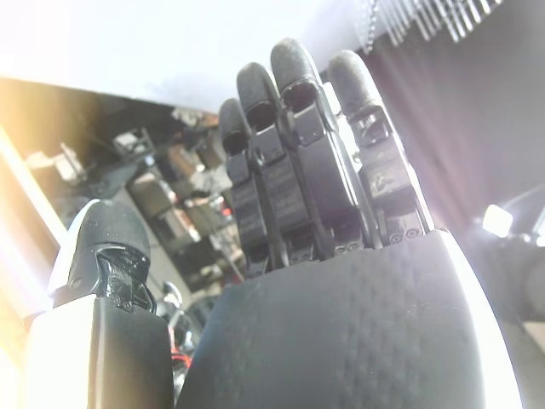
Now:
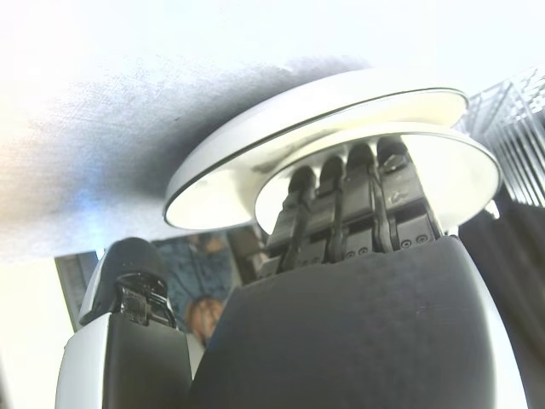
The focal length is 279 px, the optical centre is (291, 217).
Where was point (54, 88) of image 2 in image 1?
out of view
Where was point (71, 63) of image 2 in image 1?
out of view
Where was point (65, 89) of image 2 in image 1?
out of view
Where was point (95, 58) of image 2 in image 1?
out of view
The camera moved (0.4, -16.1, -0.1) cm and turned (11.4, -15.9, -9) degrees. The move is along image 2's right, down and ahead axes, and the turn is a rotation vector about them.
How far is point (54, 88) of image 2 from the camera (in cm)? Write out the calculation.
Same point in image 1: out of view, so can't triangulate
Depth by eye ≈ 8.3 cm
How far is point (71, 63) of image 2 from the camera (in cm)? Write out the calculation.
Same point in image 1: out of view, so can't triangulate
Depth by eye ≈ 7.7 cm
